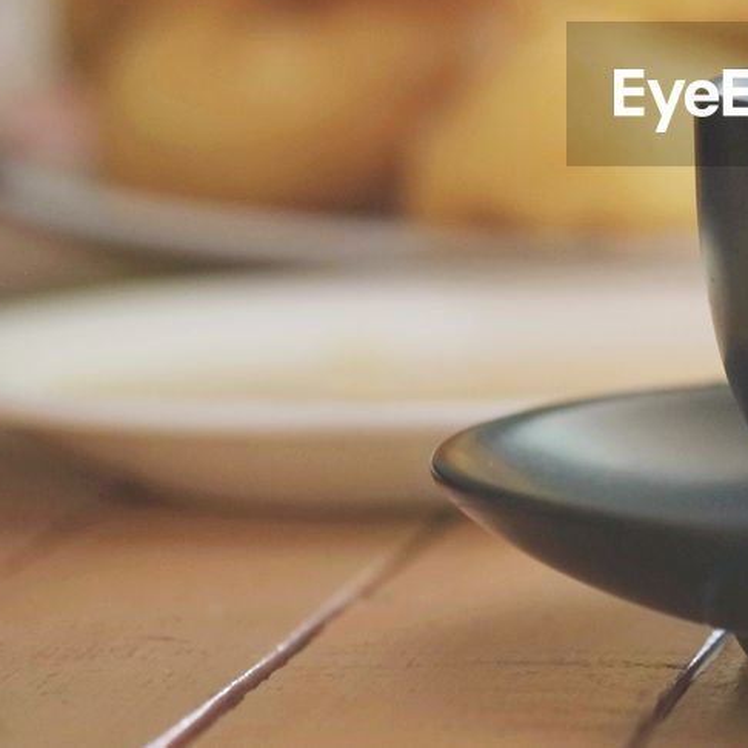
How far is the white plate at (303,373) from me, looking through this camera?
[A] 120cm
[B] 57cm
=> B
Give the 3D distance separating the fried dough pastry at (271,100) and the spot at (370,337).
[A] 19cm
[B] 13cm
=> A
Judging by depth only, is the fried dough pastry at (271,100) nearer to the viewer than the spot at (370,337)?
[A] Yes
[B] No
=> B
